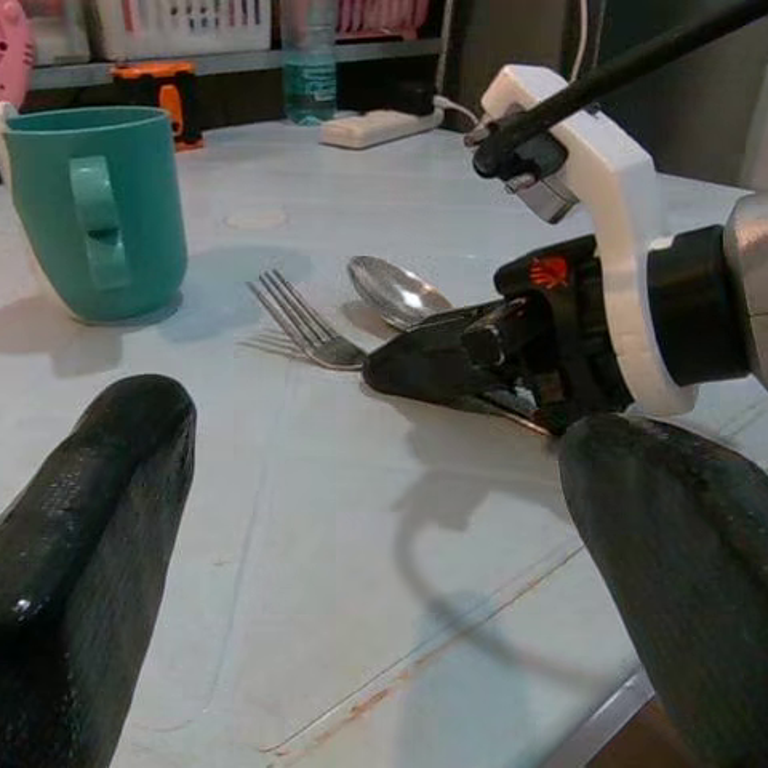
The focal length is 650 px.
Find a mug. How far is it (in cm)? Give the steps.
Position in the image: (88, 175)
Endpoints: (20, 217), (177, 198)
Size in pixels = √((177 − 20)² + (217 − 198)²) = 158 px
Actual size ≈ 7.2 cm
Distance from the camera = focal length × actual size / size in pixels = 650 × 7.2 / 158 = 29.6 cm
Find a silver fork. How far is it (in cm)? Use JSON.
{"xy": [306, 327], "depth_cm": 32.7}
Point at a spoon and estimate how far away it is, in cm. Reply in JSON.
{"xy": [402, 296], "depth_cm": 31.9}
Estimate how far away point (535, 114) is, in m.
0.17
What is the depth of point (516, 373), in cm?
23.1
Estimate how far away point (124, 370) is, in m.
0.29
